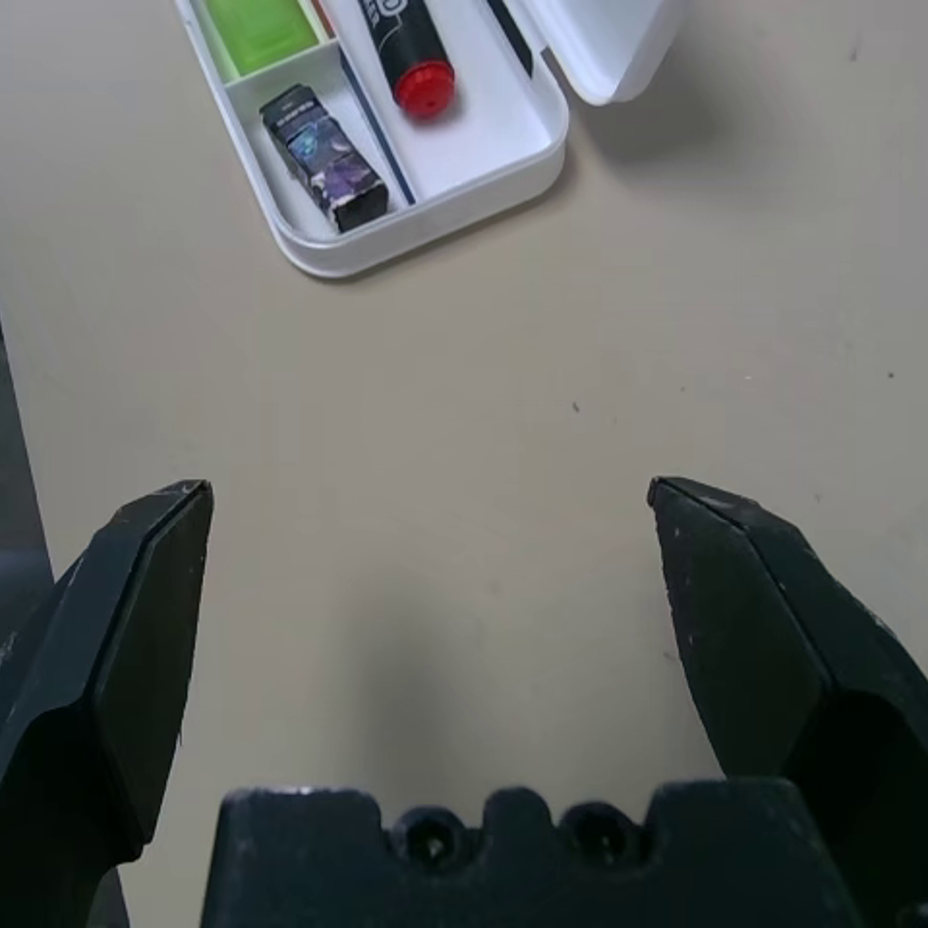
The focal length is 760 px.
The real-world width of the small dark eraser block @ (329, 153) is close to 1.7 cm.
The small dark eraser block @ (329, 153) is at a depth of 20.9 cm.
